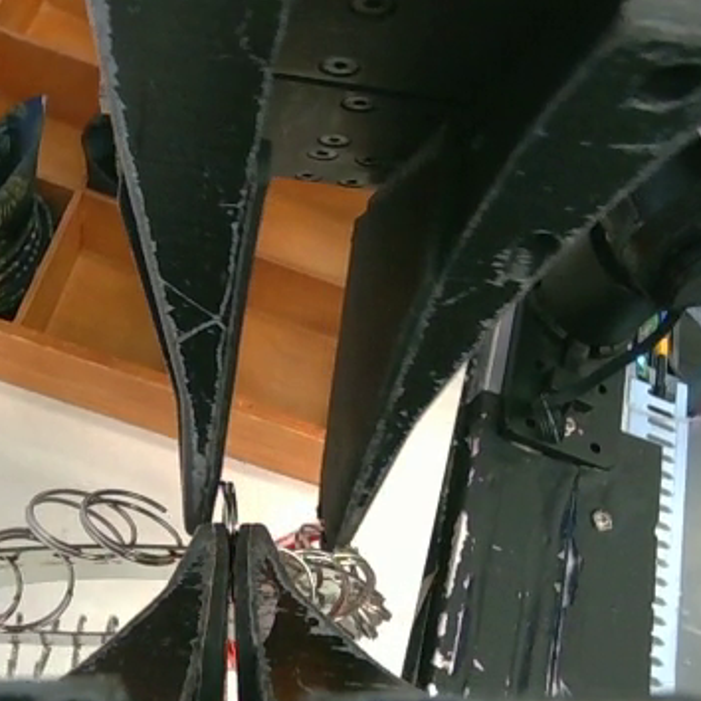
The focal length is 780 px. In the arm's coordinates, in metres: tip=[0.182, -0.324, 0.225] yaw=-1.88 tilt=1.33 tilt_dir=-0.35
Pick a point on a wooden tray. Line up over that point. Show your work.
Wooden tray: at (0, 66)
Going straight down, the gripper lands at: (150, 685)
Gap right in the image: about -0.100 m
Gap up in the image: about 0.320 m
Image right, in the arm's axes = (cos(yaw), sin(yaw)) = (cos(-1.88), sin(-1.88)) = (-0.304, -0.953)
Image up, in the arm's axes = (-sin(yaw), cos(yaw)) = (0.953, -0.304)
Move = gap right * image right + gap up * image up = -0.100 * (-0.304, -0.953) + 0.320 * (0.953, -0.304) = (0.335, -0.002) m
New position = tip + move = (0.182, -0.324) + (0.335, -0.002) = (0.517, -0.326) m
Distance to move = sqrt(0.335^2 + (-0.002)^2) = 0.335 m
Lined up before moving (within 0.02 m)? 0.335 >= 0.02, so no
